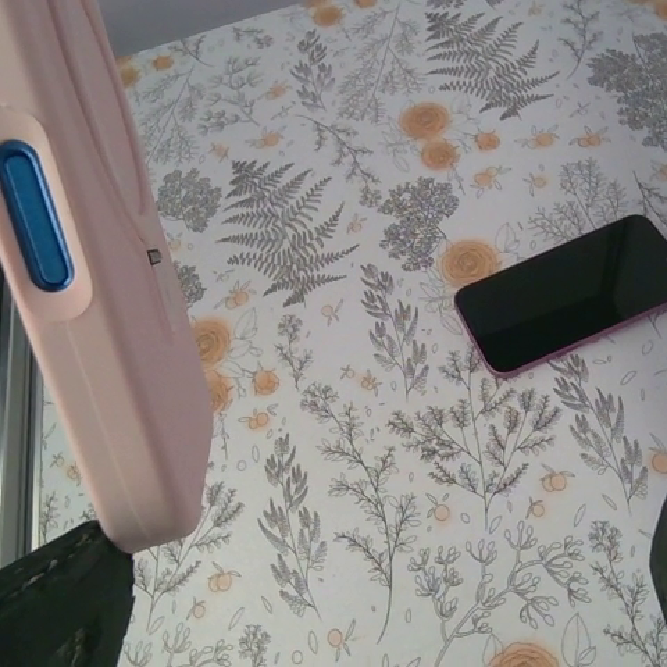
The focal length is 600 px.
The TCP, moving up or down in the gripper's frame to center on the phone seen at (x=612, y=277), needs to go 6.0 cm down.
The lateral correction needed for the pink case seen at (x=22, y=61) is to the left.
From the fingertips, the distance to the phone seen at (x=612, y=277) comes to 33.7 cm.
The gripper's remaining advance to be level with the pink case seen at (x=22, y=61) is 0.8 cm.
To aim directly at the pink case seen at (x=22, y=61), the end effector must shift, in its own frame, up.
